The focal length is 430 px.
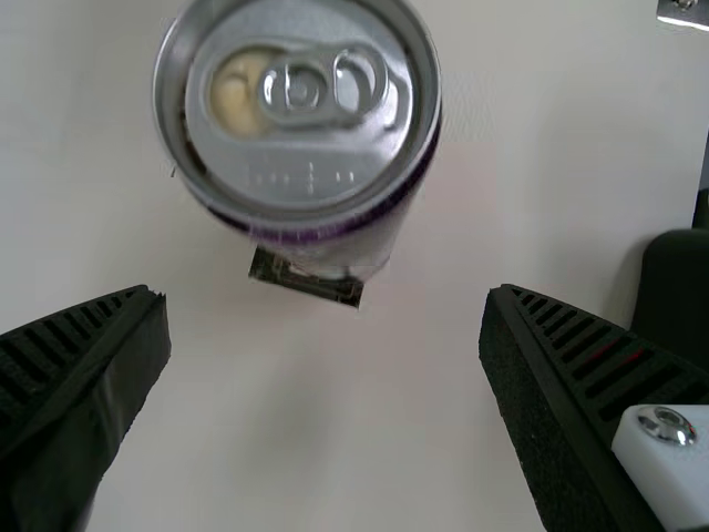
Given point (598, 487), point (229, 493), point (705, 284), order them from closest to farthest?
point (598, 487), point (705, 284), point (229, 493)

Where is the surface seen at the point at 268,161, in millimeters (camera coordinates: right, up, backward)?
(-16, 18, -81)

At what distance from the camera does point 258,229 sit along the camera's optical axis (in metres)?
0.082

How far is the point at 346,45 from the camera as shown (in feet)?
0.265

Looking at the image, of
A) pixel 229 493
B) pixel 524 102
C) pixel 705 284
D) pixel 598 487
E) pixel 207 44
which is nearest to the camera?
pixel 598 487

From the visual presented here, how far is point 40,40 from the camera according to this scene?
0.817 ft

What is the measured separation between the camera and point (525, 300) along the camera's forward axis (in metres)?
0.107

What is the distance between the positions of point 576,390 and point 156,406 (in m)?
0.213

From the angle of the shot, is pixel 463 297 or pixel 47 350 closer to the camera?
pixel 47 350

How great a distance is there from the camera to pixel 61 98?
24.5 cm

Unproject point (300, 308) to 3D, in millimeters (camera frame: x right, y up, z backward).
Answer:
(-28, -26, -229)

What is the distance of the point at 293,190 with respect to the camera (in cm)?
8.1

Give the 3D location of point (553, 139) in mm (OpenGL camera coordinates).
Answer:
(109, 66, -237)

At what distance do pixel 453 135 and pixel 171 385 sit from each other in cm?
20.2

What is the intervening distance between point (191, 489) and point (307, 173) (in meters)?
0.207

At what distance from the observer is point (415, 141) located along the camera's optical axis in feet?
0.266

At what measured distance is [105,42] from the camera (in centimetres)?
24.8

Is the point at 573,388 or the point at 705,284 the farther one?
the point at 705,284

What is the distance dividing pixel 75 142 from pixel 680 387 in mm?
286

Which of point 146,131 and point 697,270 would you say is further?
point 146,131

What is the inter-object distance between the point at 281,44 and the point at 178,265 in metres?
0.176

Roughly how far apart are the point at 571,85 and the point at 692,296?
5.01 inches

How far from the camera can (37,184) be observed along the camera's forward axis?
23.9cm
